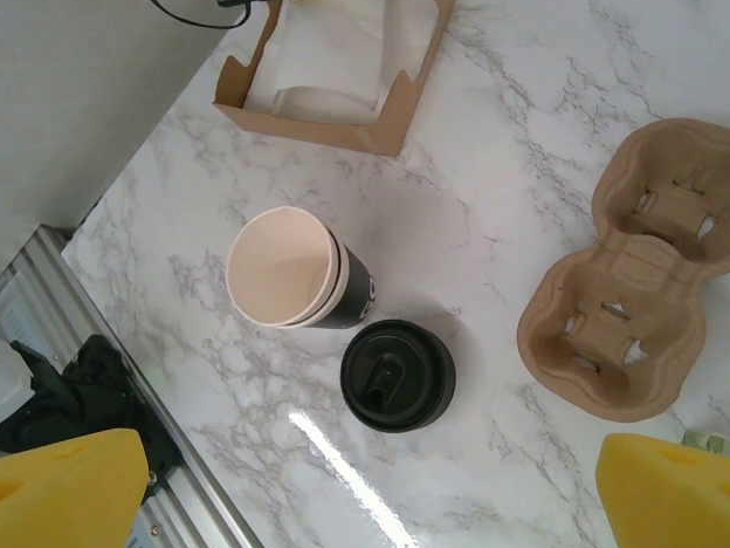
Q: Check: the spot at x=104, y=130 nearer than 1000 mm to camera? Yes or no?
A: yes
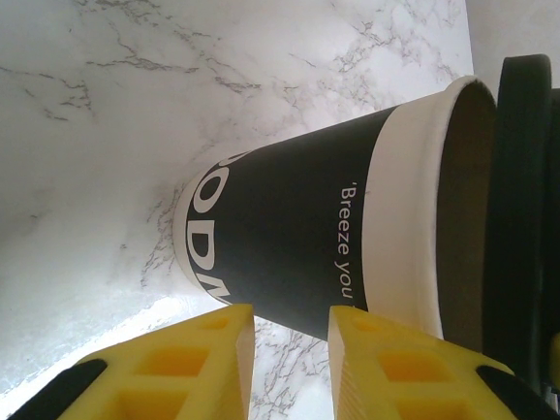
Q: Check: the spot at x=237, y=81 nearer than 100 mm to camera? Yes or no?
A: no
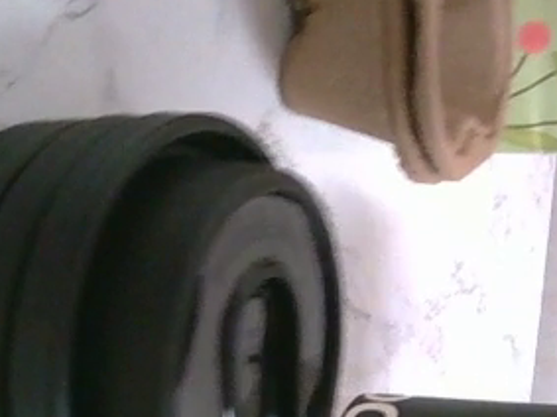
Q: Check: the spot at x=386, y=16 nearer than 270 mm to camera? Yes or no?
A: yes
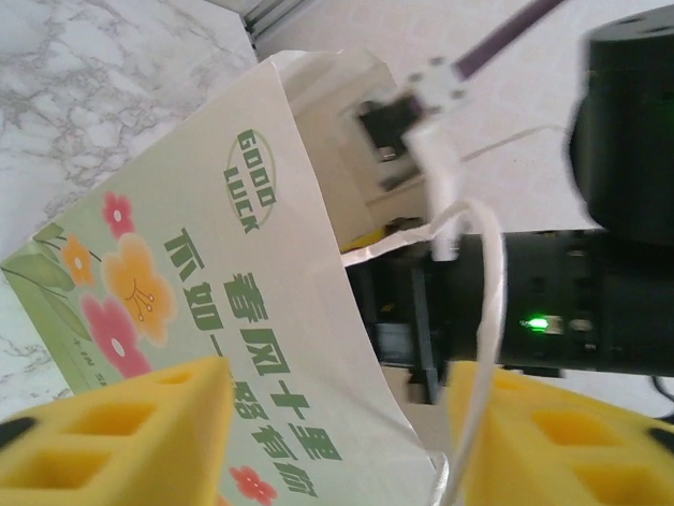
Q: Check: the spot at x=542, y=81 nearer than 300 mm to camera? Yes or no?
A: no
